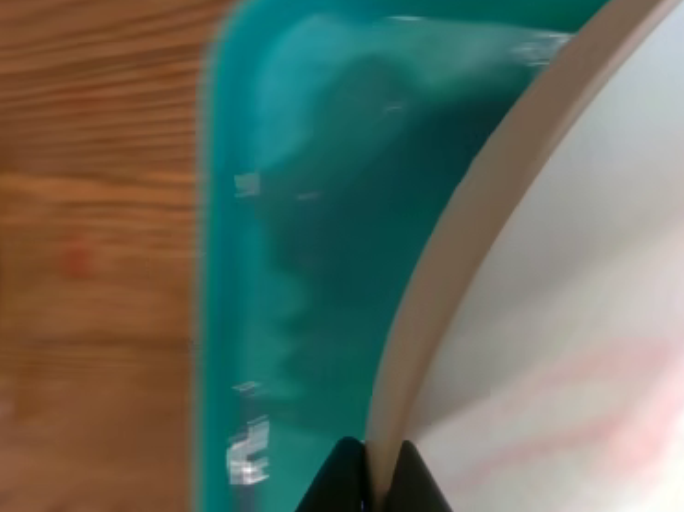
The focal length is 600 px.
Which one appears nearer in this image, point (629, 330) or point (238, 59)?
point (629, 330)

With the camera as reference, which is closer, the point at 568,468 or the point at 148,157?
the point at 568,468

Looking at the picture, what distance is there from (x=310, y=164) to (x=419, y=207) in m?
0.05

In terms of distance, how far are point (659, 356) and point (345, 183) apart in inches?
5.72

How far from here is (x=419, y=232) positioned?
240 millimetres

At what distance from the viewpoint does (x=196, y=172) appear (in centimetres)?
25.2

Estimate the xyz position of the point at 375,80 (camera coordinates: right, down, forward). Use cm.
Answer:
(1.3, -6.8, 23.1)

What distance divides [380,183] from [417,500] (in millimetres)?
178

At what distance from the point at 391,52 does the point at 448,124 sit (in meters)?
0.04

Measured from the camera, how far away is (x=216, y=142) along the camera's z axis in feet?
0.80

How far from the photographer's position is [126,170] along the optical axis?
0.26 m

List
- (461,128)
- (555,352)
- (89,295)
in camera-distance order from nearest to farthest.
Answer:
1. (555,352)
2. (461,128)
3. (89,295)

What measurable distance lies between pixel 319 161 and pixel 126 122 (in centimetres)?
8.3

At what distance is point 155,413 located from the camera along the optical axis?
0.28 m

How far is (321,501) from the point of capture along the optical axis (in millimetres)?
71

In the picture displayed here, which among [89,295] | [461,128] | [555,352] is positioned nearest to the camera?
[555,352]

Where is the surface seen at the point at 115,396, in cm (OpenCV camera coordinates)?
(-10.4, 6.5, 28.2)

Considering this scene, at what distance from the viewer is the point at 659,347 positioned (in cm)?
12.1

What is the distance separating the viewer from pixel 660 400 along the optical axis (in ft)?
0.41

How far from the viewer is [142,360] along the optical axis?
0.28m

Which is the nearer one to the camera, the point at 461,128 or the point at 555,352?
the point at 555,352

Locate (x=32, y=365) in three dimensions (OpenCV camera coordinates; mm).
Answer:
(-144, 51, 287)

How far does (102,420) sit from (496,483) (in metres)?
0.23
